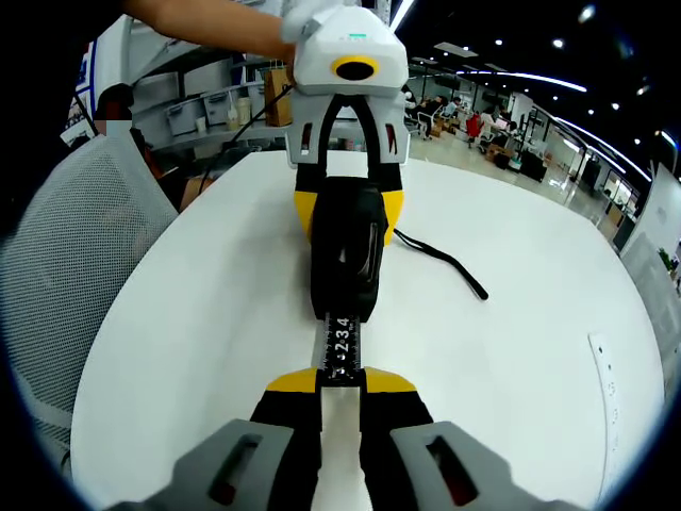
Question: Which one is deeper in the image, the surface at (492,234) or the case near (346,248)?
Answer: surface at (492,234)

